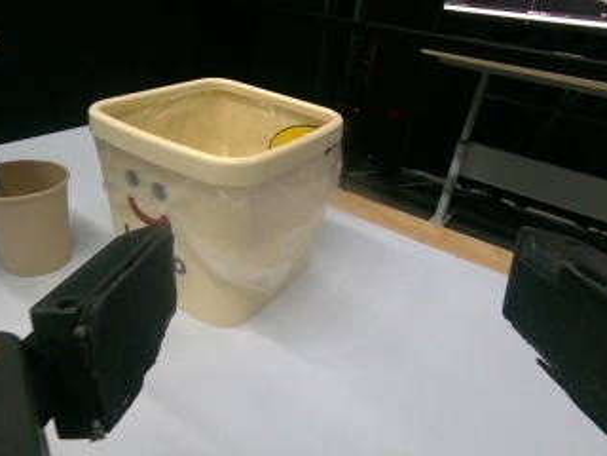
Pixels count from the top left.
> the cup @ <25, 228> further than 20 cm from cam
yep
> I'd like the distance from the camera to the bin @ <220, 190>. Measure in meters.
Around 0.258 m.
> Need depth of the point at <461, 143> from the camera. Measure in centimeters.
I'd say 163.6 cm.
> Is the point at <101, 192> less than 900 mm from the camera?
yep
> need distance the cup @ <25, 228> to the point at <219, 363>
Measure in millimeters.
About 188 mm.
